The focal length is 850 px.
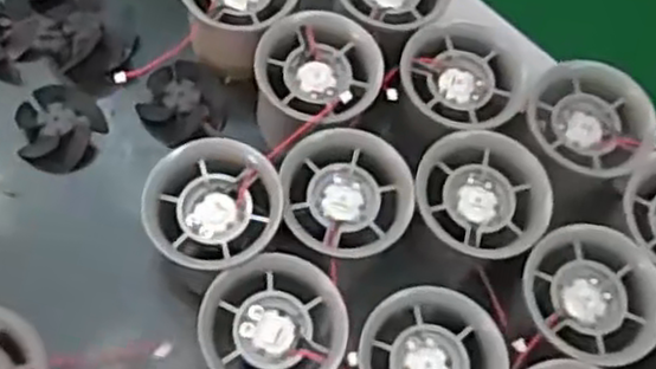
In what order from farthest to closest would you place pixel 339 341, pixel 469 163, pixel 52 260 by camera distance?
pixel 52 260, pixel 469 163, pixel 339 341

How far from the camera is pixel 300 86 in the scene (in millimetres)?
381

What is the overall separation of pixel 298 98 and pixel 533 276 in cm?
12.5

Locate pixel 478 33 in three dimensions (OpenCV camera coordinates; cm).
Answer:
(6.8, -6.8, 38.3)

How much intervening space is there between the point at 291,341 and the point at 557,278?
0.112m

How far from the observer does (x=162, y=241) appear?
33.7cm

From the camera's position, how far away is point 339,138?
1.194 feet

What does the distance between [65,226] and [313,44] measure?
1.172 ft

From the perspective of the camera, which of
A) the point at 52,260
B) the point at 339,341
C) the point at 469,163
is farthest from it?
the point at 52,260

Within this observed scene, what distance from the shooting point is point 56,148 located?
0.391 m

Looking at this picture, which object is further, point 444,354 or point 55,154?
point 55,154

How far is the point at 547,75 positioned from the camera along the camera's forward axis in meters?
0.384

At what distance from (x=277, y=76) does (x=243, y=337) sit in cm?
11.6

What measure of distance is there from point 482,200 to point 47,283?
42.0 centimetres

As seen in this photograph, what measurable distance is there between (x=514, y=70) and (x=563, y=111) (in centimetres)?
2.9

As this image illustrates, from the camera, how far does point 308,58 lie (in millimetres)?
388

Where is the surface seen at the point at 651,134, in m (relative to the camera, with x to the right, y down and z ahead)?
(0.142, -0.023, 0.381)

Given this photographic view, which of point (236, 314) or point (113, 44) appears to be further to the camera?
point (113, 44)

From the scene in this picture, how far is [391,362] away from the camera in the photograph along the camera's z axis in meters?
0.337

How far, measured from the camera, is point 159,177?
0.347m

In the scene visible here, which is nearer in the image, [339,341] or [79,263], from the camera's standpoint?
[339,341]

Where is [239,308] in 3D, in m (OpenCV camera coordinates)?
(-0.035, 0.049, 0.336)

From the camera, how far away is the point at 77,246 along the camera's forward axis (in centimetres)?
66.7
